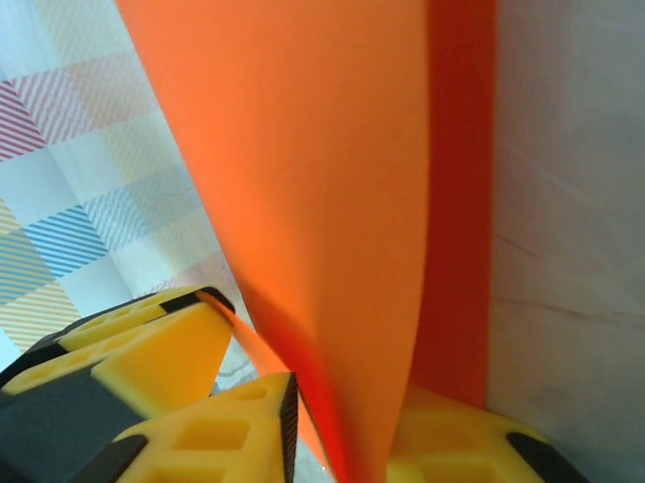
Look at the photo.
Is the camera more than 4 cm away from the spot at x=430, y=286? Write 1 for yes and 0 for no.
1
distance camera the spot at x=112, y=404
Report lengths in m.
0.10 m
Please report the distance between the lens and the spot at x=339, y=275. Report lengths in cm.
8 cm
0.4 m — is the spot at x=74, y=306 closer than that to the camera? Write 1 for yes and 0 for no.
0
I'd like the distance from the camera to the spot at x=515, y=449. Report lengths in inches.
2 in
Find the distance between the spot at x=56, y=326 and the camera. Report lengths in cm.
58 cm
